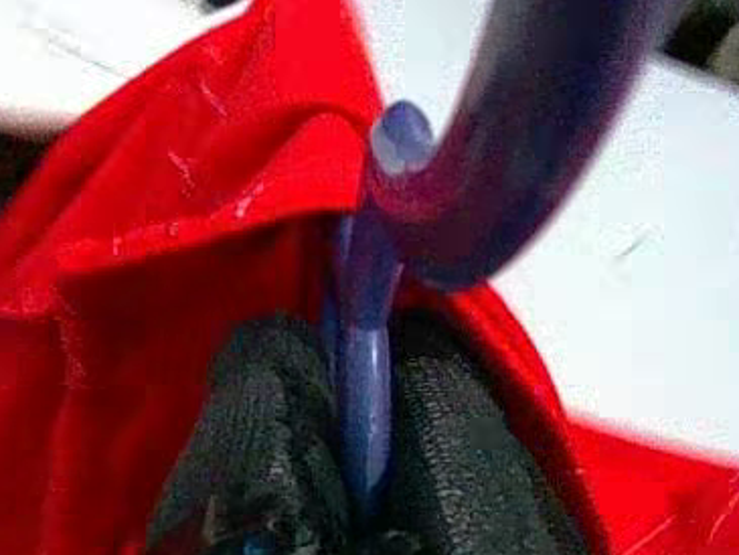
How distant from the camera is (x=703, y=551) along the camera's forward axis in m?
0.224

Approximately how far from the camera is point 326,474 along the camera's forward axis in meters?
0.064

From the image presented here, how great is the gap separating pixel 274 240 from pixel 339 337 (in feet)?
0.062

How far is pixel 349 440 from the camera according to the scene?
68 millimetres

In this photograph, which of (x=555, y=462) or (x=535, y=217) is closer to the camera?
(x=535, y=217)

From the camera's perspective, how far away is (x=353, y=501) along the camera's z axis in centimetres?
6.7

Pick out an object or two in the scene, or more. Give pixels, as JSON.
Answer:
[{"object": "purple hanger", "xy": [537, 65]}]

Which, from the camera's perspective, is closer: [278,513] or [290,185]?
[278,513]

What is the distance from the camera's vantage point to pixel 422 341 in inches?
2.99

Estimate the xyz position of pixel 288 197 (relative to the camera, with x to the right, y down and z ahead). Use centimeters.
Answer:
(-0.9, -0.8, 8.6)

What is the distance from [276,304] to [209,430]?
0.030m

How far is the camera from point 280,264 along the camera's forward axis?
91mm

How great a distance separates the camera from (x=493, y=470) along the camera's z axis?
6.5 centimetres

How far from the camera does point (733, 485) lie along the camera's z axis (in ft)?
0.818

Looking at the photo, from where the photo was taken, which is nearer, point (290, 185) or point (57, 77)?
point (290, 185)

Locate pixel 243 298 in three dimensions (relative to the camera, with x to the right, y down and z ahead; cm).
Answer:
(-1.5, 0.3, 9.6)
